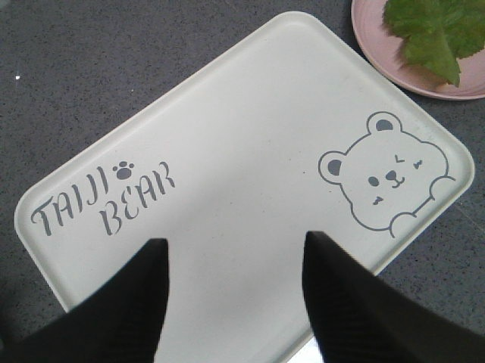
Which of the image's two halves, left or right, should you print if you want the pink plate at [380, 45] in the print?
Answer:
right
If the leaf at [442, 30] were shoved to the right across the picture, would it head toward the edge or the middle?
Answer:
the edge
